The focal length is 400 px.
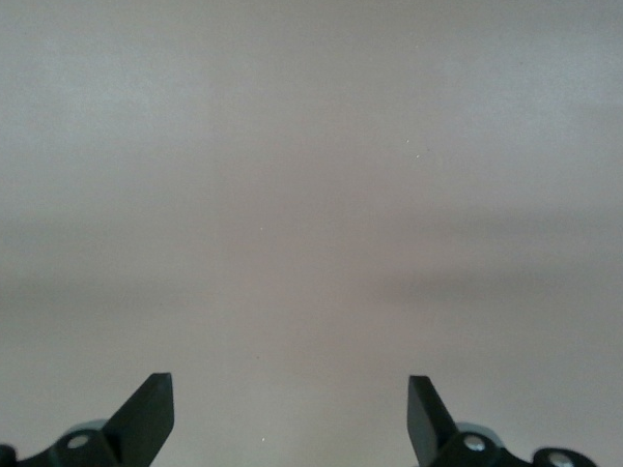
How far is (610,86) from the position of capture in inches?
19.24

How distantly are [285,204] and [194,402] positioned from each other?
1.094 ft

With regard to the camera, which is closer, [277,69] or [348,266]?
[277,69]

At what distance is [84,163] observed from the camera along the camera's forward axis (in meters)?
0.524

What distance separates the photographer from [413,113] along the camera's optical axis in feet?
1.646

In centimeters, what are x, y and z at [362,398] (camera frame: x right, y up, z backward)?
(7.6, -24.7, -59.6)

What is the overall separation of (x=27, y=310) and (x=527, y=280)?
2.313 ft

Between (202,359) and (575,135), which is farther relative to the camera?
(202,359)

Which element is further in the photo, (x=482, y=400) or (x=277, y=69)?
(x=482, y=400)

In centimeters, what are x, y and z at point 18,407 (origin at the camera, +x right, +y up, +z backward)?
(-44.4, -26.4, -61.0)

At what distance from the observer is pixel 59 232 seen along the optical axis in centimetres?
54.5

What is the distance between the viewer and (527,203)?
52.4cm

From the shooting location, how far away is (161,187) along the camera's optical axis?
529 mm

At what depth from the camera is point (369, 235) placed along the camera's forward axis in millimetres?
539

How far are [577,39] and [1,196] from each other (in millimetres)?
759

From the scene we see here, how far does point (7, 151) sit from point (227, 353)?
393 mm

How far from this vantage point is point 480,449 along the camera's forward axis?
0.099 meters

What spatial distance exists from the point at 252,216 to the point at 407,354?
0.298m

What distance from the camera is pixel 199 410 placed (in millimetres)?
606

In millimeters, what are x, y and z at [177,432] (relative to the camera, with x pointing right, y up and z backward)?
(-206, -307, -616)

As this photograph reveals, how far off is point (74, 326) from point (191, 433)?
0.237 m
